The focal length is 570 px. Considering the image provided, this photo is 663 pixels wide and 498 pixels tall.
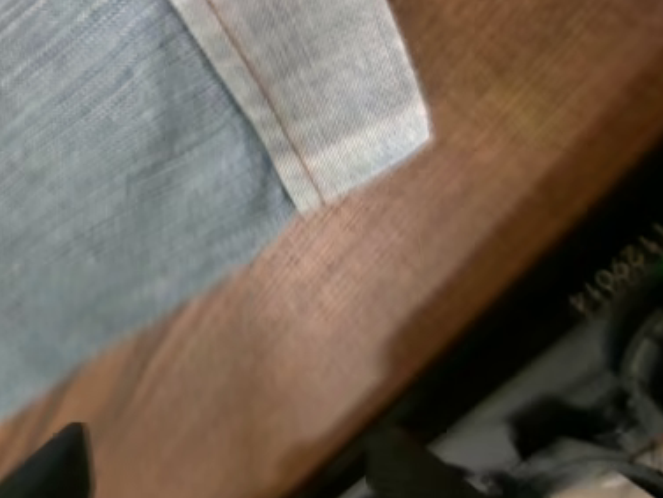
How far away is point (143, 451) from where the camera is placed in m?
0.198

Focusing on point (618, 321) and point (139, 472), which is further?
point (139, 472)

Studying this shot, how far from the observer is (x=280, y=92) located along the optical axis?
4.63 inches

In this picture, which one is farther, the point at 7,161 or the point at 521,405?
the point at 521,405

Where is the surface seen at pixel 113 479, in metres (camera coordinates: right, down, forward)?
(-0.082, 0.087, 0.206)

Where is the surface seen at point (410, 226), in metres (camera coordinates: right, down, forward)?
(0.020, -0.006, 0.152)

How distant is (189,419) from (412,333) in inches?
3.15

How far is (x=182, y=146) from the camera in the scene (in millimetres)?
121

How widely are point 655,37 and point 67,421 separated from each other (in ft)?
0.624

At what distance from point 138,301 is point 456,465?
112mm

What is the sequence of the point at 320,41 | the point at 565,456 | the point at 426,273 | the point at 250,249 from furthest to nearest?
the point at 565,456 → the point at 426,273 → the point at 250,249 → the point at 320,41

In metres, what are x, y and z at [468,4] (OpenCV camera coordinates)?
(0.026, -0.048, 0.116)

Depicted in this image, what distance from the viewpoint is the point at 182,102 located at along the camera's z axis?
114 millimetres

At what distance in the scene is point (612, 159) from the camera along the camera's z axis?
150 millimetres

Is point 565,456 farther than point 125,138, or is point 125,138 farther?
point 565,456

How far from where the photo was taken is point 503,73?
5.04 inches

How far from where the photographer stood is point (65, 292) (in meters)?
0.141

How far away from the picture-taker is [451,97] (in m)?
0.129

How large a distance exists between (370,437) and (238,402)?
56 millimetres

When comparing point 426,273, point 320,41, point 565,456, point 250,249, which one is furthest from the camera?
point 565,456

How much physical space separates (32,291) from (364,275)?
0.292ft

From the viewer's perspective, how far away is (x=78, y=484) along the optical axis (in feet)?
0.263
